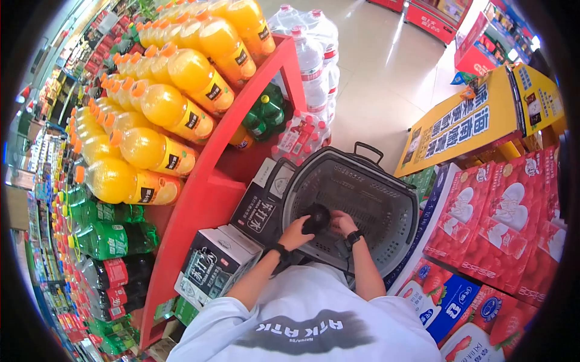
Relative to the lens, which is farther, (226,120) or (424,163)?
(424,163)

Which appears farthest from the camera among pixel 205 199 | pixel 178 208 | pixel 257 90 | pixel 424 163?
pixel 424 163

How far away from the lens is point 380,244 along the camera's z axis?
0.73m

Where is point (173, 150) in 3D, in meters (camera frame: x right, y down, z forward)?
(-0.257, -0.061, 0.351)

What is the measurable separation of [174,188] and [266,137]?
0.56 metres

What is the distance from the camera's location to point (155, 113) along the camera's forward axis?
11.49 inches

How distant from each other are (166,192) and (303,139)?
52.8cm

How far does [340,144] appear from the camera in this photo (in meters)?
1.29

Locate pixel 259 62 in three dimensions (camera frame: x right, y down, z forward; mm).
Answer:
(-86, -333, 456)

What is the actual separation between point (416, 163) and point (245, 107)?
916mm

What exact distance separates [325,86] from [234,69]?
588 mm

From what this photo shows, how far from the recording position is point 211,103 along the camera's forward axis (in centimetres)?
39.2

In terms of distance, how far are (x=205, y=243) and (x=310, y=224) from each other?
1.293 ft

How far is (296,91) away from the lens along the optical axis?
2.277 feet

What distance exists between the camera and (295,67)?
57.4 centimetres

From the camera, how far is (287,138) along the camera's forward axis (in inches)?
28.99

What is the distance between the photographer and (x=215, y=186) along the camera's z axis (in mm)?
549

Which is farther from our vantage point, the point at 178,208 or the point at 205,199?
the point at 205,199

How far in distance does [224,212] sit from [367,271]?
1.780ft

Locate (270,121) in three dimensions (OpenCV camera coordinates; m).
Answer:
(-0.081, -0.238, 0.761)

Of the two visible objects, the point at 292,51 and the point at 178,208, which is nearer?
the point at 178,208

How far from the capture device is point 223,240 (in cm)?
60.7

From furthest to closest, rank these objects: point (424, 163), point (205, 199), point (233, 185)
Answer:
point (424, 163) → point (233, 185) → point (205, 199)
